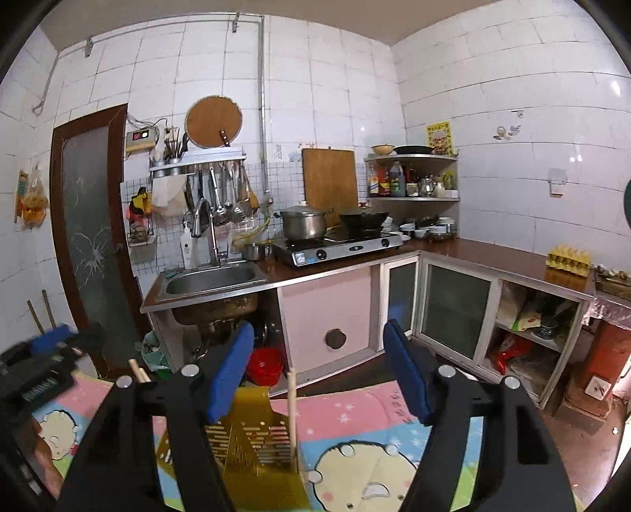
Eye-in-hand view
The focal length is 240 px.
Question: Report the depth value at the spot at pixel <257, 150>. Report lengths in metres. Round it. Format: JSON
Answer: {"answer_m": 1.4}

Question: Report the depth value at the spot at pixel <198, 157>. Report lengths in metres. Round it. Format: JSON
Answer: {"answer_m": 1.2}

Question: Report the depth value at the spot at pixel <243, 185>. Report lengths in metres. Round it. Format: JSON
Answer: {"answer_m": 1.4}

